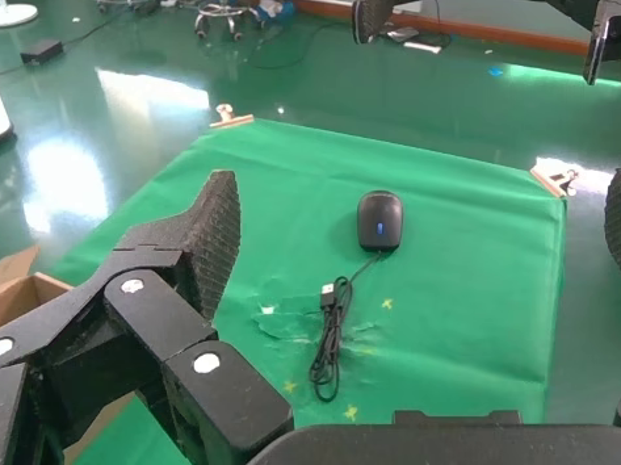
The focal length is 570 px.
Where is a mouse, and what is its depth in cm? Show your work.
Position in the image: (381, 205)
Edges: (380, 191), (380, 252)
Size in pixels = 252 - 191 = 61 px
True size ≈ 8.3 cm
Distance from the camera = focal length × true size / size in pixels = 570 × 8.3 / 61 = 77.6 cm
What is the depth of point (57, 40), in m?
3.001
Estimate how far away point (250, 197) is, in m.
0.811
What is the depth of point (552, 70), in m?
2.871
